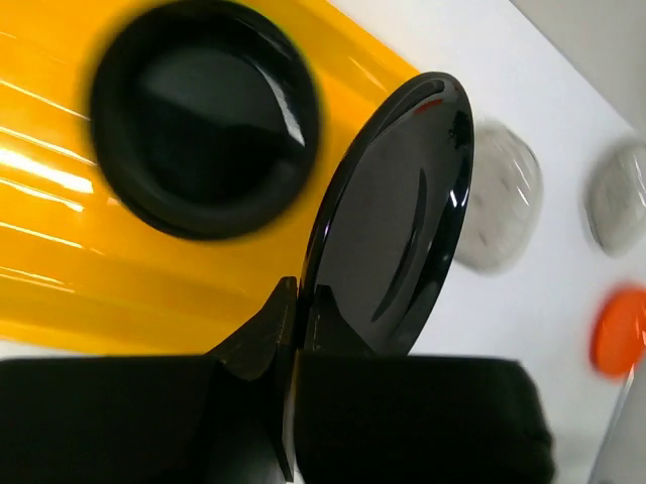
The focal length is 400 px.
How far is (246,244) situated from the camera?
304 mm

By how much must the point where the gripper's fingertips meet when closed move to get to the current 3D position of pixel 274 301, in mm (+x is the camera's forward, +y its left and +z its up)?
(-31, 9, 0)

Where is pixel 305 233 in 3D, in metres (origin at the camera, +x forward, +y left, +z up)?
(0.325, 0.014, 0.010)

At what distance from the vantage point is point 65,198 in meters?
0.244

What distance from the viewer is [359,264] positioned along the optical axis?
0.575ft

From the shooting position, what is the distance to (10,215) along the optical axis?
233 millimetres

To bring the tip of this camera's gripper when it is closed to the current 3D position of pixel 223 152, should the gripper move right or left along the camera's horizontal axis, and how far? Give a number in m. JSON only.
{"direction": "left", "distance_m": 0.058}

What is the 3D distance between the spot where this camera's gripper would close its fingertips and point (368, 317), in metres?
0.062

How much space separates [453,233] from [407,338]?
68mm

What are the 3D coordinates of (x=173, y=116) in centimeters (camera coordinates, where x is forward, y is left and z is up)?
(23.9, 9.1, 7.8)

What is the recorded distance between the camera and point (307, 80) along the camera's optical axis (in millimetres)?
259

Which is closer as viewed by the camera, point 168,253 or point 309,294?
point 309,294

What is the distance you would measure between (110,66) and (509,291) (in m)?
0.447

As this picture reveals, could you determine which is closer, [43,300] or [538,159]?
[43,300]

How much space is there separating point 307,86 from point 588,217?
445mm

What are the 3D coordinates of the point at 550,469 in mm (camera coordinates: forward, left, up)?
(29, -17, -17)

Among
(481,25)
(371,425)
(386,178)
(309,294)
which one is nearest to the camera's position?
(371,425)

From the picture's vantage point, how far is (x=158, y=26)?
0.723 feet

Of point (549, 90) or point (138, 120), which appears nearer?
point (138, 120)

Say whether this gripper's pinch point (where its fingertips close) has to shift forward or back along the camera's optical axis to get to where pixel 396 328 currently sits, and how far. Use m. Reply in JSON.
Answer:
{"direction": "forward", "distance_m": 0.077}

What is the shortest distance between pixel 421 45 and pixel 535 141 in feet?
0.611

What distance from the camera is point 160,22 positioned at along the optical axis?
8.65 inches

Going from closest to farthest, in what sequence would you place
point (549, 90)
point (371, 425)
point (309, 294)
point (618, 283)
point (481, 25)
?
point (371, 425)
point (309, 294)
point (481, 25)
point (549, 90)
point (618, 283)

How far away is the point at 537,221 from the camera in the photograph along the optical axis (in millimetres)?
467

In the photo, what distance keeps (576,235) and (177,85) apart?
1.660 feet

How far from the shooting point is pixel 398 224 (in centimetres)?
19.2

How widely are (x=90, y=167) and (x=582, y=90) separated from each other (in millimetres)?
517
